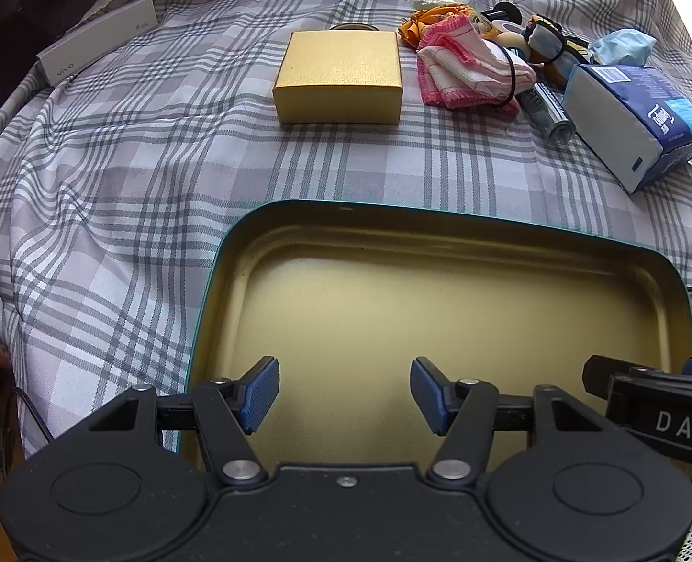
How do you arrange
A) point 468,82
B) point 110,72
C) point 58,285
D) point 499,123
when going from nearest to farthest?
point 58,285 < point 468,82 < point 499,123 < point 110,72

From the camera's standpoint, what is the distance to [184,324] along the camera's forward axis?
0.202 metres

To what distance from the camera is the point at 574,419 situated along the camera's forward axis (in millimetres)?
74

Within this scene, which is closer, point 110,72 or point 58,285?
point 58,285

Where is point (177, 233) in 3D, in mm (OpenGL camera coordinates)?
(-111, 31, -215)

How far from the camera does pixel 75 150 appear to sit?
0.248 m

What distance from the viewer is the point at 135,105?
0.873 ft

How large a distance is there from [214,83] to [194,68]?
0.042 m

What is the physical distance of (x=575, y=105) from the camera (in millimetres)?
226

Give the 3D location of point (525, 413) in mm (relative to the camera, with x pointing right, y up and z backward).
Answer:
(52, -38, -89)

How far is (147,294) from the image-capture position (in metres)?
0.211

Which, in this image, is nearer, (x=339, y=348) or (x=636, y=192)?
(x=339, y=348)

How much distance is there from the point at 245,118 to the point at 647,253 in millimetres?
309

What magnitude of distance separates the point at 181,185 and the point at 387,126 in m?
0.150

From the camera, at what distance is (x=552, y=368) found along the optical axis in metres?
0.179

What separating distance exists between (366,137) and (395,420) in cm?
18.2

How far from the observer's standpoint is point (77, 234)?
19.6 centimetres

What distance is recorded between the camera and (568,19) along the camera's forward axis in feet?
1.155

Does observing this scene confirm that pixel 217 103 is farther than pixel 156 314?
Yes

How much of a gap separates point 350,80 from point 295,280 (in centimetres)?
13.7

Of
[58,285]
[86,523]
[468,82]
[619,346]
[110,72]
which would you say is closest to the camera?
[86,523]

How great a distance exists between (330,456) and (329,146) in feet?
0.632

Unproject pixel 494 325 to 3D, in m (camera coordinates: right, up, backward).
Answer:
(0.084, -0.025, -0.190)
